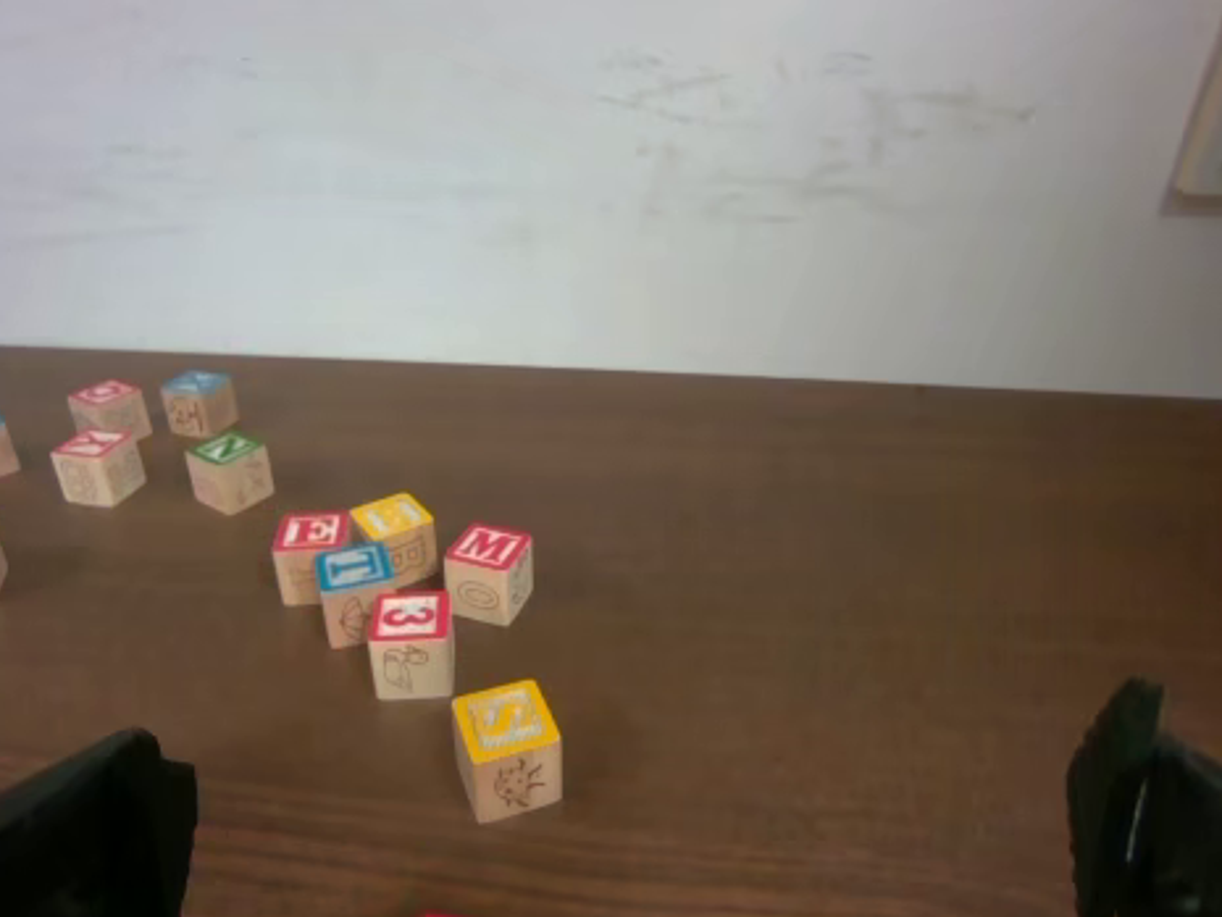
**Question:** Tell me if the wooden block at 492,553 is wider than 70 millimetres.
**Answer:** nope

**Question:** Does a 40 millimetres opening suffice to grasp the yellow block at 503,718 across its width?
**Answer:** yep

**Question:** Pick the farther one: the yellow block at 503,718 or the wooden block at 492,553.
**Answer:** the wooden block

